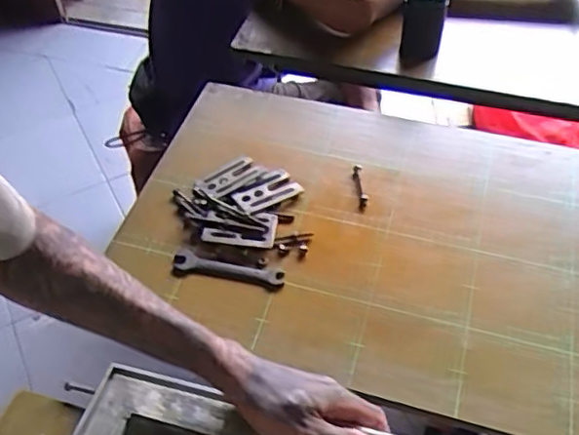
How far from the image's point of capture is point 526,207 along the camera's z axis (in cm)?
72.5

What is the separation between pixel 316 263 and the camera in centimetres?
67.8

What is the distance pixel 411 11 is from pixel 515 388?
1.727ft

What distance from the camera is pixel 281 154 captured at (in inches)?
30.84

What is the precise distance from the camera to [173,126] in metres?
1.324

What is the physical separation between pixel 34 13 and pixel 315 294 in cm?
197.9

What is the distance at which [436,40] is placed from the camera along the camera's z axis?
2.867ft

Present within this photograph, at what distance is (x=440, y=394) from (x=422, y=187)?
10.52 inches

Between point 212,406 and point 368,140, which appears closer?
point 212,406

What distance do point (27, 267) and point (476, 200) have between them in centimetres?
50.2

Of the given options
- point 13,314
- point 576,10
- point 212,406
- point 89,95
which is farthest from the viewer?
point 89,95

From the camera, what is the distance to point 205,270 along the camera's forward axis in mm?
671

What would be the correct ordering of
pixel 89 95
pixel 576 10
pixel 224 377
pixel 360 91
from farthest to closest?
pixel 89 95, pixel 360 91, pixel 576 10, pixel 224 377

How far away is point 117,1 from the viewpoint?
242.5 centimetres

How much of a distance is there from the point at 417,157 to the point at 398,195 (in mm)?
77

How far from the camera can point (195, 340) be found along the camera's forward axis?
1.618ft

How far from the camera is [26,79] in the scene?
6.992ft

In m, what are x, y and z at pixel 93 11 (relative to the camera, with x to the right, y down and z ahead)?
(-0.769, -0.807, 2.393)

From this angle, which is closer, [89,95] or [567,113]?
[567,113]

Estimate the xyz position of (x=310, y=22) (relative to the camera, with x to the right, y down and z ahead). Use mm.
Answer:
(33, -303, 953)

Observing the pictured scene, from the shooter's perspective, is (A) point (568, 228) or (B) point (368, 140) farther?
(B) point (368, 140)

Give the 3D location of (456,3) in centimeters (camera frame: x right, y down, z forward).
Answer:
(27.8, -35.6, 101.7)

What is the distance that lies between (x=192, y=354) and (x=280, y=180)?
30.1cm
